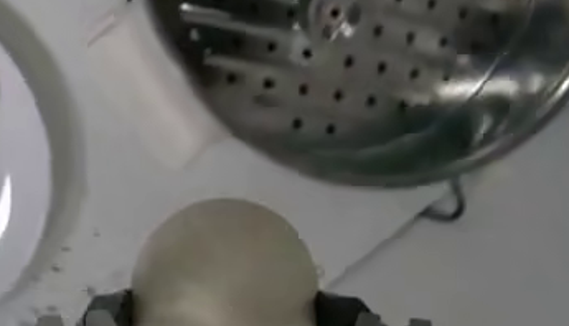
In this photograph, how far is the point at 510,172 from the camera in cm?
61.0

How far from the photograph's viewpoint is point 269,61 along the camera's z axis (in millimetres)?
359

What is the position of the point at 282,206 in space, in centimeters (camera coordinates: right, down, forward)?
(-0.4, 4.3, 54.0)

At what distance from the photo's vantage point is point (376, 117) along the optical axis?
39.0 cm

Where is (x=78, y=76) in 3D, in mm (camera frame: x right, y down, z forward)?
(-175, -74, 446)

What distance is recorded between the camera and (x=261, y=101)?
1.190ft

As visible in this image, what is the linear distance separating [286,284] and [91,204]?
30.5 centimetres

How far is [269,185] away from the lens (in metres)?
0.529

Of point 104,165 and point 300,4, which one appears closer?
point 300,4

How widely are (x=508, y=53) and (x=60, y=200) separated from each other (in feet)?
1.212

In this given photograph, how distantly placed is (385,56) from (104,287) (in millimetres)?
319

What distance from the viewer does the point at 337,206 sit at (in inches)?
22.03

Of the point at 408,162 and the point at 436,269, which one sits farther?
the point at 436,269

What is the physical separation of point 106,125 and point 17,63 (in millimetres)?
90

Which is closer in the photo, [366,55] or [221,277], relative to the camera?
[221,277]

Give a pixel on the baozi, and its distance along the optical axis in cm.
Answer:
(225, 275), 21.5 cm

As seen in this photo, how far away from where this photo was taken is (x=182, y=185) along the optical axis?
1.636 ft

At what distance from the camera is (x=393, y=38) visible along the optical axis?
0.382 metres
